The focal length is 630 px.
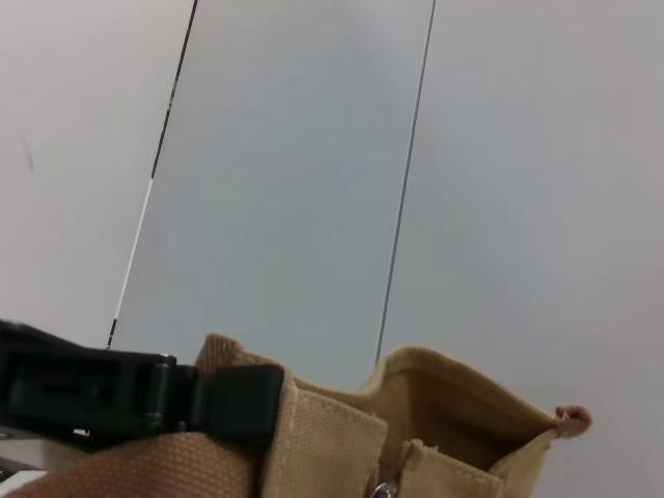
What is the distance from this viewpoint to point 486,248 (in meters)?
0.598

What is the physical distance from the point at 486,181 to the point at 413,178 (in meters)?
0.078

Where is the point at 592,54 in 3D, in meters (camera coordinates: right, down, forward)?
(0.241, -0.186, 0.603)

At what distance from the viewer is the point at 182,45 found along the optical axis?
0.905m

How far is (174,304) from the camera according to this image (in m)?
0.770

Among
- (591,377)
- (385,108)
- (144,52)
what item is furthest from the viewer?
(144,52)

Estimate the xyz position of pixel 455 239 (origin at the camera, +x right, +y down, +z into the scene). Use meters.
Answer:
(0.115, -0.011, 0.616)

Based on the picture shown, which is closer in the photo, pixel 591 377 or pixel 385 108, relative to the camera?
pixel 591 377

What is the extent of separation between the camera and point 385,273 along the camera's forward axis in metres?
0.642

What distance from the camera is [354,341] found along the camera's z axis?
0.637 metres

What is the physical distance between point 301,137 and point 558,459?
1.458 feet

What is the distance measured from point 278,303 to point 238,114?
0.270 metres

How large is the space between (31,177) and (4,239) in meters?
0.078

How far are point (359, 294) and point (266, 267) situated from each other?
0.422 feet

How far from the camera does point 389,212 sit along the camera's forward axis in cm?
66.0

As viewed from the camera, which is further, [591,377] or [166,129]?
[166,129]

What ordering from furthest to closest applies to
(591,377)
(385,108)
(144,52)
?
(144,52), (385,108), (591,377)

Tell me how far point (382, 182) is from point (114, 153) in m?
0.370

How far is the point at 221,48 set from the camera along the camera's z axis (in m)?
0.865

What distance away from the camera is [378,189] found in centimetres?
67.6

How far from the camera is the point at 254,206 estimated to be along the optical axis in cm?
75.4

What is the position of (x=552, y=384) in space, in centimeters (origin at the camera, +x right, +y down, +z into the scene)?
(18.0, 11.3, 53.5)
